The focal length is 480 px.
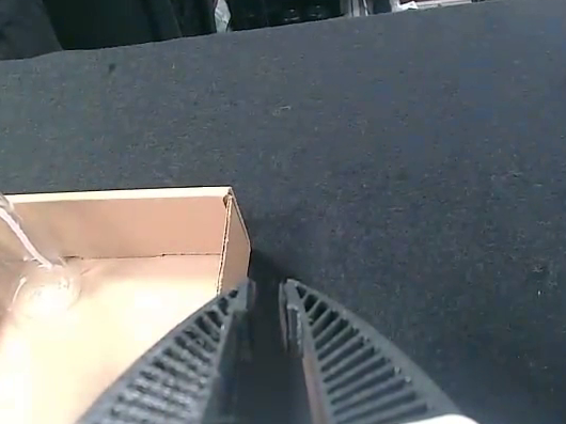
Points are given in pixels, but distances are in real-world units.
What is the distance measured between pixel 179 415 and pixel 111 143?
294 mm

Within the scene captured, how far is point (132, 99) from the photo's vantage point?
0.375 m

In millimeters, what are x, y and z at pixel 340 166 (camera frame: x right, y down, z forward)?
(37, -29, 307)

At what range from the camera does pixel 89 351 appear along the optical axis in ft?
0.841

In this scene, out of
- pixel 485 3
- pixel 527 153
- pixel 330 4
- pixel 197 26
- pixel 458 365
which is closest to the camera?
pixel 458 365

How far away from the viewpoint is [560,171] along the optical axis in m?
0.279

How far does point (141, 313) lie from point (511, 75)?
0.948 ft

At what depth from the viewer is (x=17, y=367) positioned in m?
0.257

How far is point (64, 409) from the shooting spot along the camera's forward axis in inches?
9.48

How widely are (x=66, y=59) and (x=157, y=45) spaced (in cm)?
7.7

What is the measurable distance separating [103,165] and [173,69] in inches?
4.01

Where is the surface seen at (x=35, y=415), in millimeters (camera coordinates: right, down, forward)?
(-120, 99, 241)

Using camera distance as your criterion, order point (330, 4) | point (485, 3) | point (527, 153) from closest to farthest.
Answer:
point (527, 153)
point (485, 3)
point (330, 4)

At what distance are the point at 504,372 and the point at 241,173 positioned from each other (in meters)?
0.191

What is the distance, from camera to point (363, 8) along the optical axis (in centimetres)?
129.2

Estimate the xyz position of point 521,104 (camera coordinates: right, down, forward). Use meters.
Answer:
(0.160, -0.072, 0.315)

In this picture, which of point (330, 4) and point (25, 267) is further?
point (330, 4)

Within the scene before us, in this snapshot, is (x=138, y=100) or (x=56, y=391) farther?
(x=138, y=100)

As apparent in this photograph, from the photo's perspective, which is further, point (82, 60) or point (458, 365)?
point (82, 60)

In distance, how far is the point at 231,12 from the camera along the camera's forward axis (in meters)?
1.224

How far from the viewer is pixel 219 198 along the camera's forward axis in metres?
0.238

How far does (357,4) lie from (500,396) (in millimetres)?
1268

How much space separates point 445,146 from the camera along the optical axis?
0.303 metres
